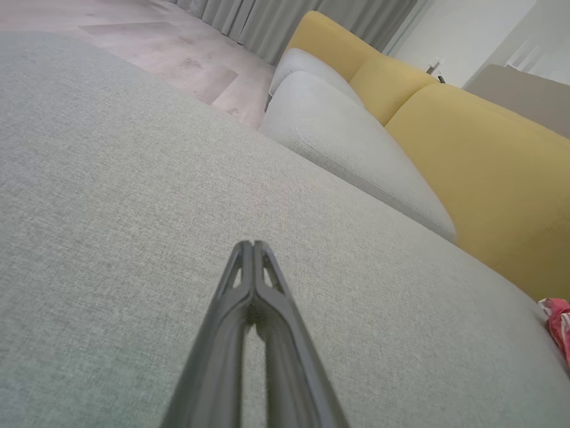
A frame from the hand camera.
[request] i need the depth for the spot at x=433, y=53
Answer in a sentence.
[reply] The depth of the spot at x=433, y=53 is 2.21 m.
[request] How long would a straight line from the spot at x=385, y=277 to the spot at x=518, y=103 be? Answer in a sentence.
[reply] Measured in 3D, the distance from the spot at x=385, y=277 to the spot at x=518, y=103 is 1.48 m.
[request] Would you say the spot at x=238, y=111 or the spot at x=385, y=277 is farther from the camera? Answer in a sentence.
[reply] Checking the spot at x=238, y=111 against the spot at x=385, y=277, the farther from the camera turns out to be the spot at x=238, y=111.
[request] Estimate depth: the spot at x=122, y=68. Answer in a sentence.
[reply] The distance from the camera to the spot at x=122, y=68 is 0.34 m.
[request] Give me the range from the camera to the spot at x=172, y=242. Answer in a sentence.
[reply] Along the camera's viewing axis, the spot at x=172, y=242 is 0.18 m out.
[request] What distance is there between the spot at x=172, y=242 and the spot at x=238, y=111? Answer in a sentence.
[reply] distance from the spot at x=172, y=242 to the spot at x=238, y=111 is roughly 1.52 m
[request] Depth estimate for the spot at x=535, y=112, please. Answer in a sentence.
[reply] The range from the camera to the spot at x=535, y=112 is 1.24 m.
